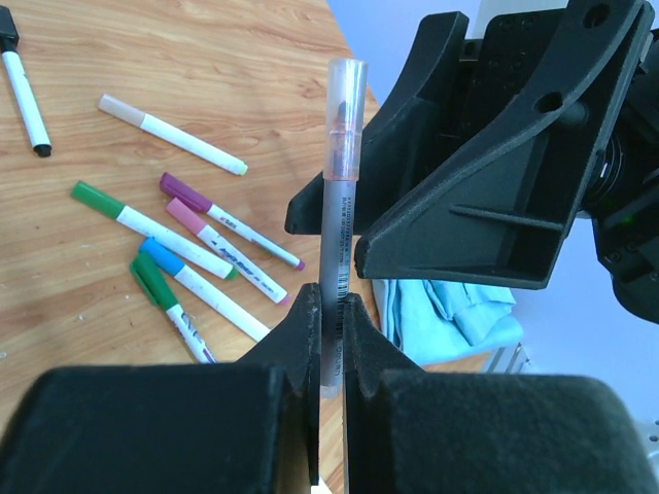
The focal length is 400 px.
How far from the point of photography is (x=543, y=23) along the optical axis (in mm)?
151

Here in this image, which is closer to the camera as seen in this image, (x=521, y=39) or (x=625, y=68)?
(x=625, y=68)

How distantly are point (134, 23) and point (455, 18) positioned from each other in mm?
305

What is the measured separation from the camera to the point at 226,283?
31.4 centimetres

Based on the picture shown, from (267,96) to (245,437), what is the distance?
0.454 meters

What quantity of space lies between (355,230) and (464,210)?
47 millimetres

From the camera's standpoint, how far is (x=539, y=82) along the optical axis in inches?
5.19

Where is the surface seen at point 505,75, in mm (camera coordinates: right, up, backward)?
(69, 71, -162)

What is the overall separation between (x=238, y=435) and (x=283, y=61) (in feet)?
1.714

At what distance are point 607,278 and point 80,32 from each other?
68.1 cm

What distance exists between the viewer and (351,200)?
0.442 ft

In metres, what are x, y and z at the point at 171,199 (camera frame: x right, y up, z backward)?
(-0.126, 0.040, -0.307)

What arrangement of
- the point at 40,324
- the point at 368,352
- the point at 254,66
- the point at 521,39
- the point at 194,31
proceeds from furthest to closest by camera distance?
the point at 254,66 > the point at 194,31 > the point at 40,324 > the point at 521,39 > the point at 368,352

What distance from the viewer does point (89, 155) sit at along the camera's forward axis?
0.274 meters

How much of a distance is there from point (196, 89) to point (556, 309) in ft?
1.960

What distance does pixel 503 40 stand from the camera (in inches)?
6.39

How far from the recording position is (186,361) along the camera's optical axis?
27.0 centimetres

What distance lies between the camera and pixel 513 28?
0.159 metres

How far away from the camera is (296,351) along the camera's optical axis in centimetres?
8.7

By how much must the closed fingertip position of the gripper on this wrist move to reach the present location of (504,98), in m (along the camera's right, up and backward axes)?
(0.069, 0.081, -0.013)

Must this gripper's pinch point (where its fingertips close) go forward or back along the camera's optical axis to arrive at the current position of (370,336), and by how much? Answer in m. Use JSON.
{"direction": "back", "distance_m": 0.051}

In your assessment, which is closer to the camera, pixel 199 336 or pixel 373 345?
pixel 373 345

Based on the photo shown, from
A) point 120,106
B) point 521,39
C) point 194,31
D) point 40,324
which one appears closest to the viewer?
point 521,39

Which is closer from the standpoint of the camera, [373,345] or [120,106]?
[373,345]

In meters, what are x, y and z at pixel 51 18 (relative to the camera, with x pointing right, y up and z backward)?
(-0.209, 0.171, -0.293)

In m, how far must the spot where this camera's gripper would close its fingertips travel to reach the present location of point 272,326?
0.193

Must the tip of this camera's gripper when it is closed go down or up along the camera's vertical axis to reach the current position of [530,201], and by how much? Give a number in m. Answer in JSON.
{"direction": "up", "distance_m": 0.037}
